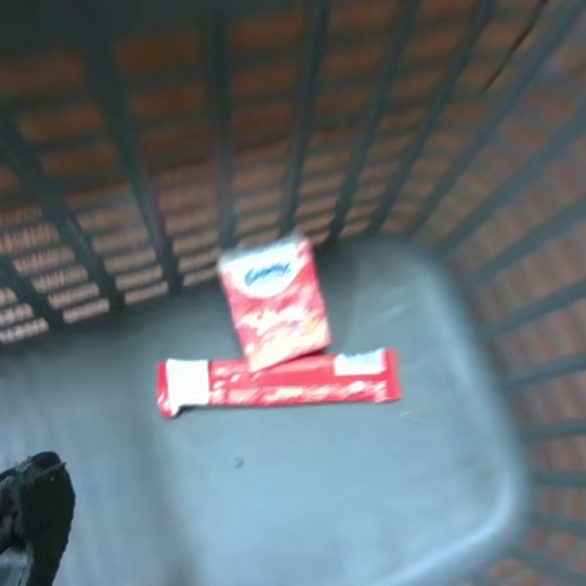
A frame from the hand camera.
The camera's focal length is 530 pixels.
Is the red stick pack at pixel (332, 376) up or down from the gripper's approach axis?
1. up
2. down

2.

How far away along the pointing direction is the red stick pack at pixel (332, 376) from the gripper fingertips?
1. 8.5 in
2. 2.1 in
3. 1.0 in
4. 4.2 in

1.

